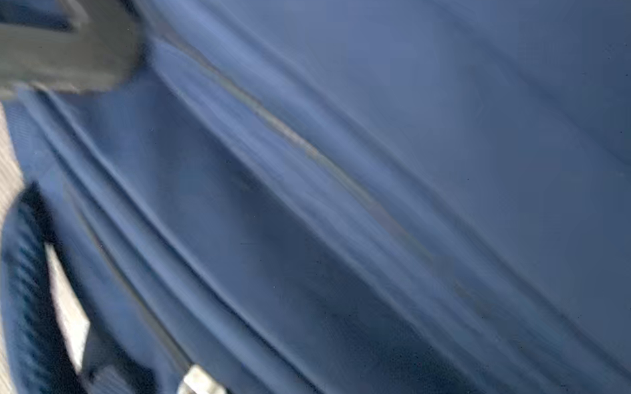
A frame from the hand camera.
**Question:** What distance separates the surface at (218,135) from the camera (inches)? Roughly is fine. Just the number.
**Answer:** 3

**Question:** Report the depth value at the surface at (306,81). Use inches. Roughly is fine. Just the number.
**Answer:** 3

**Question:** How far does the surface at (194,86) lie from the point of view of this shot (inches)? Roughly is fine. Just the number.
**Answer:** 3

